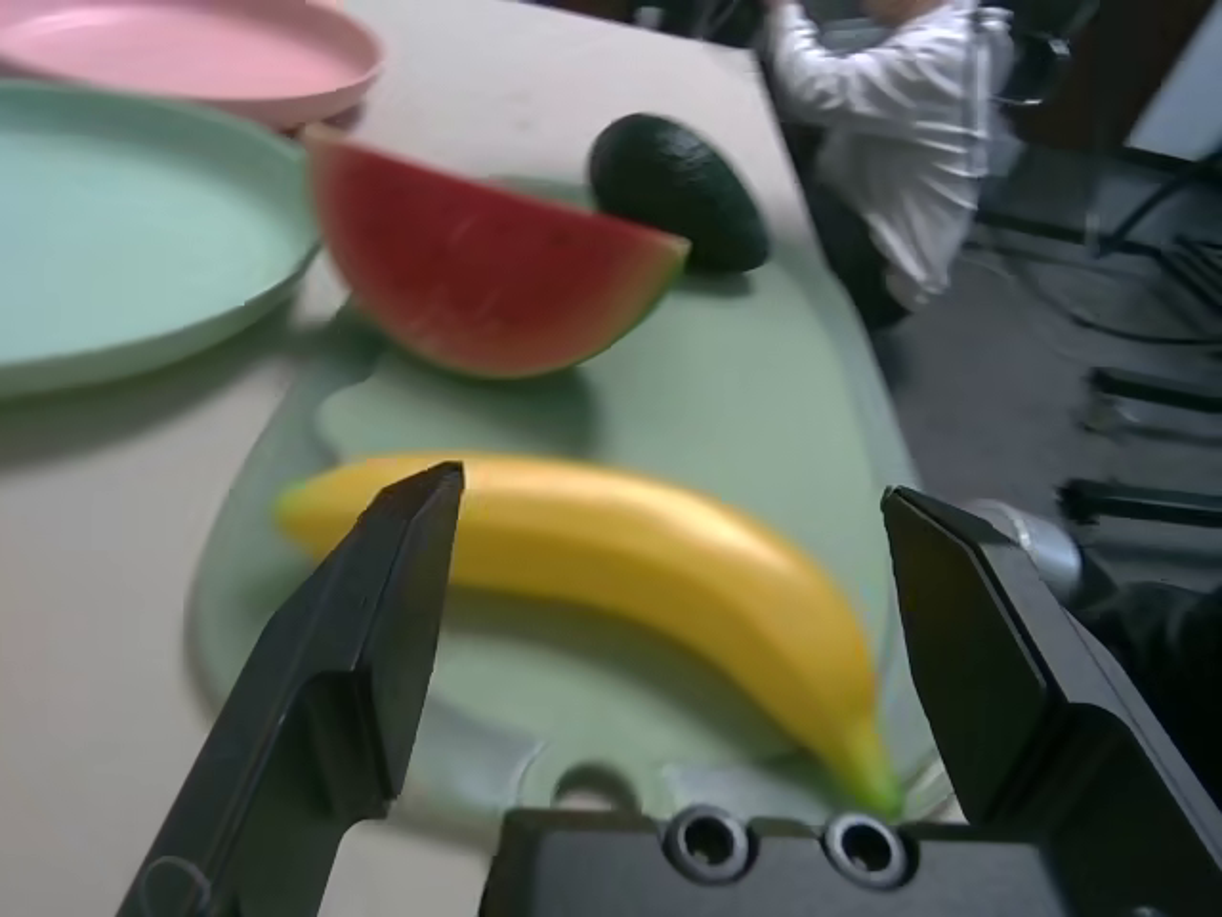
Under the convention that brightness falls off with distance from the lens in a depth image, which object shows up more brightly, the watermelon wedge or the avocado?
The watermelon wedge
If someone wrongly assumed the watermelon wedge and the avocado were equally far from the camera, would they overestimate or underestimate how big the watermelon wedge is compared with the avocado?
Overestimate
